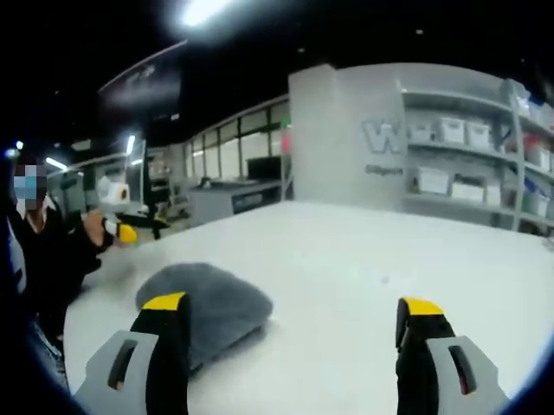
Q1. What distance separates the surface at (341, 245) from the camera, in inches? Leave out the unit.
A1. 19.2

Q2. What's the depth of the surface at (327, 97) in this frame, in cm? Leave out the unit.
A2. 226.4

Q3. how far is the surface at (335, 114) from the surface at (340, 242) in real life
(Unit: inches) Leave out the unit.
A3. 95.9

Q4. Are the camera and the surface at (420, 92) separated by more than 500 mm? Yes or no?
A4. Yes.

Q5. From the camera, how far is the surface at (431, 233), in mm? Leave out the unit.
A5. 500

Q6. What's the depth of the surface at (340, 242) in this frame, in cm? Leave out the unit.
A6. 51.3

